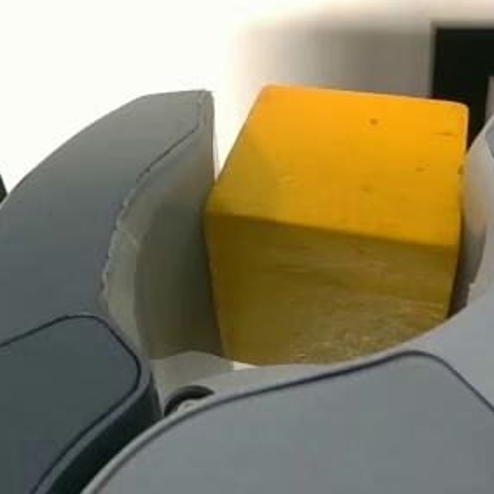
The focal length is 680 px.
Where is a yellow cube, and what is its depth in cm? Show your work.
Location: (334, 203)
Edges: (204, 220), (457, 237)
Apparent size = sqrt((457 - 204)^2 + (237 - 220)^2) = 254 px
Physical size ≈ 3.8 cm
Depth = focal length * physical size / apparent size = 680 * 3.8 / 254 = 10.2 cm
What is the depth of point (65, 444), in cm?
6.3
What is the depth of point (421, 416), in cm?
5.8
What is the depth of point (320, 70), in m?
0.22
